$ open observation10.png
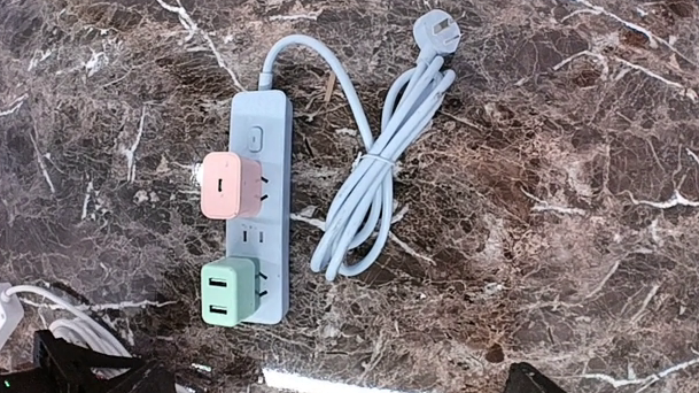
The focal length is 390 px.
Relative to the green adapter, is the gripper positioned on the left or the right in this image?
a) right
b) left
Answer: a
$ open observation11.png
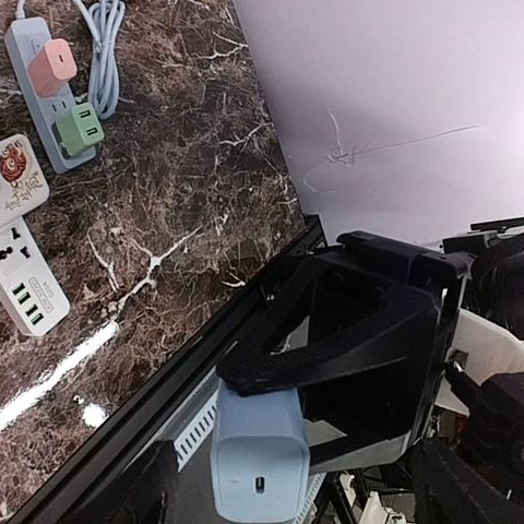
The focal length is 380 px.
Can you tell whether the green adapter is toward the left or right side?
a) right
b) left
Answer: b
